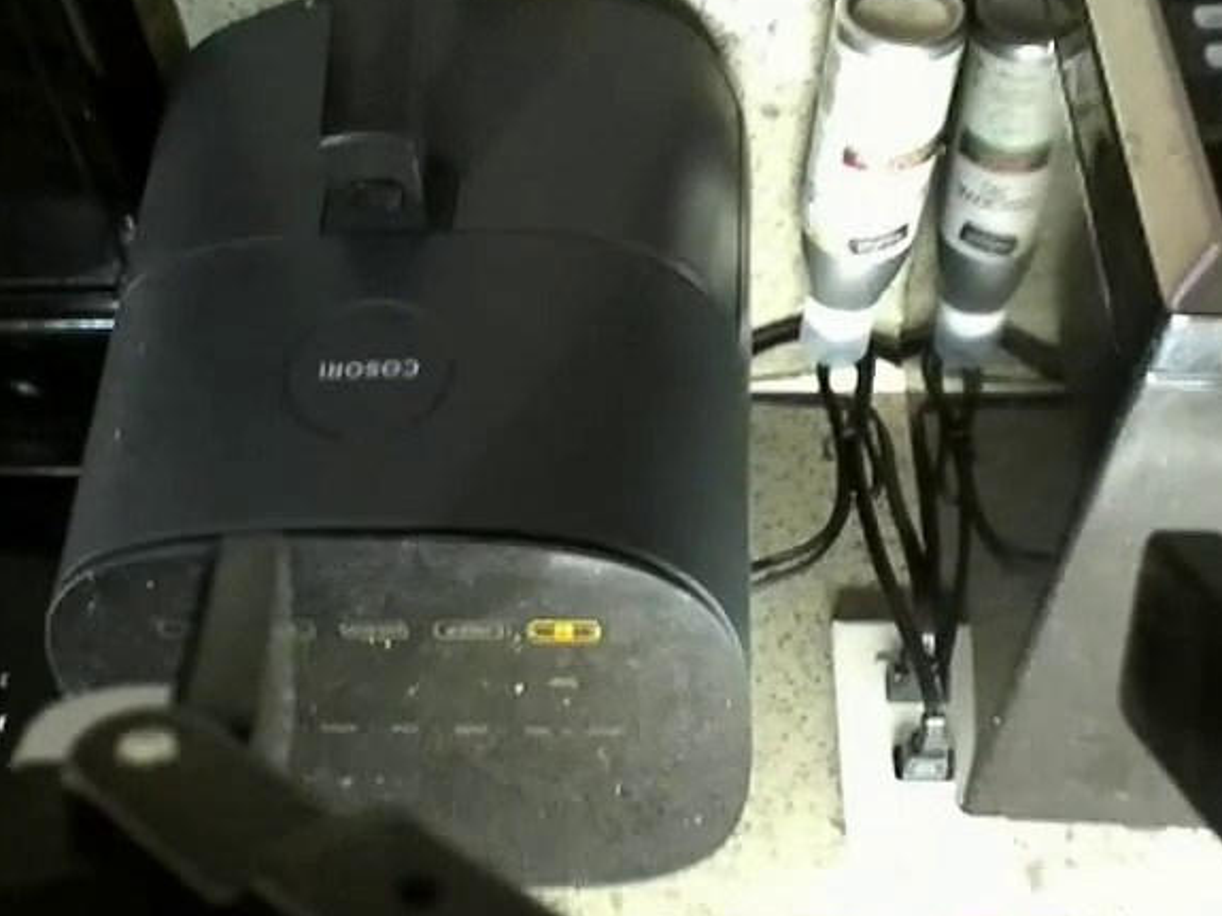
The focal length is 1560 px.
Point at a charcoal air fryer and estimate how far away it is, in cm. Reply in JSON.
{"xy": [453, 383], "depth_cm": 51.4}
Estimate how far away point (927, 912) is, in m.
0.691
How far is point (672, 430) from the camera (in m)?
0.521
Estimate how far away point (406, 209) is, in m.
0.543
